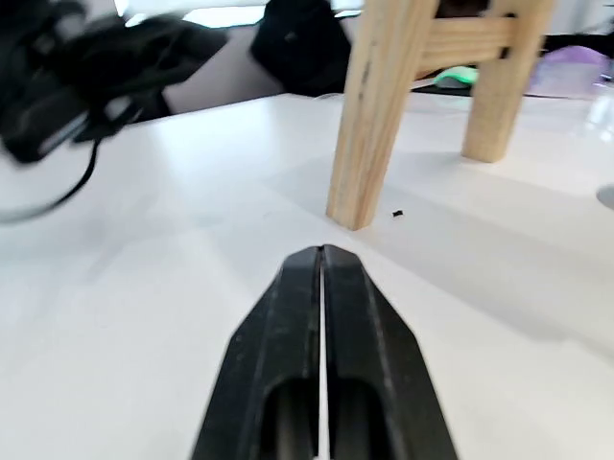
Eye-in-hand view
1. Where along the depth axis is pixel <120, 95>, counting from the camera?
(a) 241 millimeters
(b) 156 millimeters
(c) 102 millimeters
(b)
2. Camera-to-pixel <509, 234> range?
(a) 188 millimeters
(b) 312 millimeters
(a)
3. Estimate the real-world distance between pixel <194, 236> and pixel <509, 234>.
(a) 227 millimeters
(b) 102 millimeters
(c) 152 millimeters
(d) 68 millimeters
(a)
